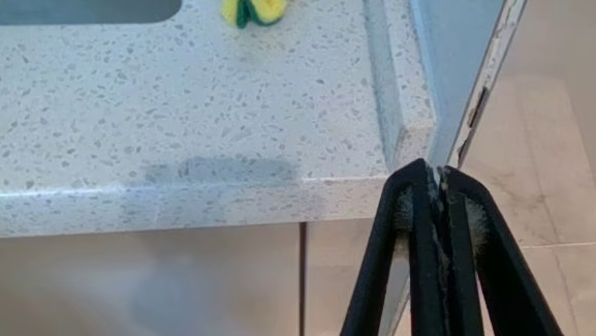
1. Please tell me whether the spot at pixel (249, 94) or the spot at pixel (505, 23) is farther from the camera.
the spot at pixel (249, 94)
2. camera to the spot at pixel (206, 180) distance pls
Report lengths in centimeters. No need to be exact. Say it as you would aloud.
thirty-one centimetres
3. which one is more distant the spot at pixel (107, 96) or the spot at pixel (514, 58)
the spot at pixel (107, 96)
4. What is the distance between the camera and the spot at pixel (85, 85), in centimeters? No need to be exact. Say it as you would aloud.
thirty-four centimetres
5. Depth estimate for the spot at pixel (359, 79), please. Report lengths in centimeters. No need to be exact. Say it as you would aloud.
thirty-four centimetres
